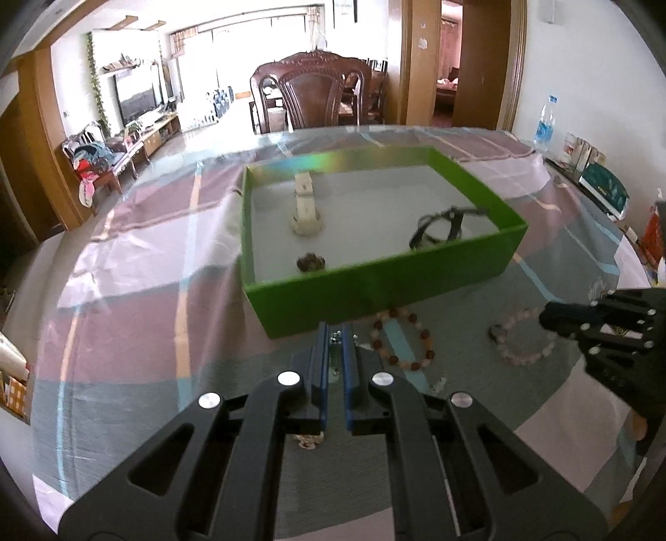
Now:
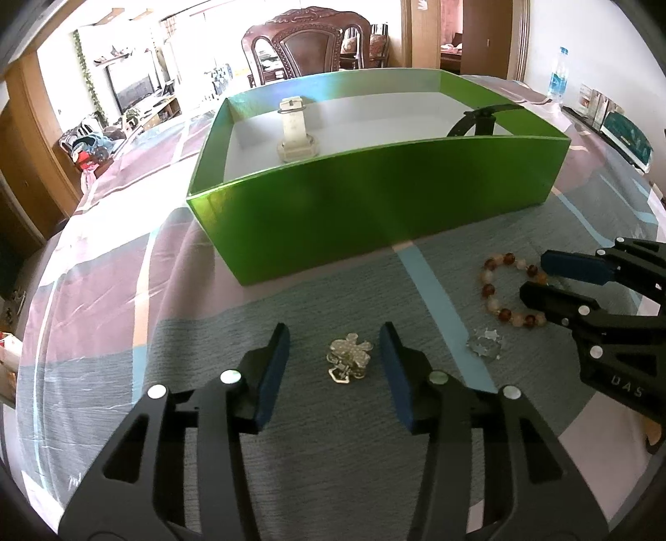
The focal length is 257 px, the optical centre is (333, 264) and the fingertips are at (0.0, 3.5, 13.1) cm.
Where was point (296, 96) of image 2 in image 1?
[306, 175]
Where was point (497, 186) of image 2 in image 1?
[460, 270]
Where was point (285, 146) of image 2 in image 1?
[297, 221]
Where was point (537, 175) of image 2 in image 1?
[497, 256]
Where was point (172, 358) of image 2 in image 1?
[218, 387]
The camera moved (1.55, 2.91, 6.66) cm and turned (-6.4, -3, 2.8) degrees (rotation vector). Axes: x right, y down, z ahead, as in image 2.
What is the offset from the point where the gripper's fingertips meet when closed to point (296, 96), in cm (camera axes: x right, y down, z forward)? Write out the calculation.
In image 1: (306, 175)
Lens distortion: too large to triangulate
Estimated depth ≈ 22.2 cm
Right of the camera ≈ -3.9 cm
Down from the camera ≈ -17.3 cm
Offset = (right, down, depth) - fingertips = (-3.9, -17.3, 22.2) - (0.0, 3.5, 13.1) = (-3.9, -20.8, 9.1) cm
Between the fingers? no
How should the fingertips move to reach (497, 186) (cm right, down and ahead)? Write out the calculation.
In image 1: (460, 270)
Lens distortion: too large to triangulate
Estimated depth ≈ 14.4 cm
Right of the camera ≈ 11.2 cm
Down from the camera ≈ -5.4 cm
Offset = (right, down, depth) - fingertips = (11.2, -5.4, 14.4) - (0.0, 3.5, 13.1) = (11.2, -8.9, 1.3) cm
Between the fingers? no
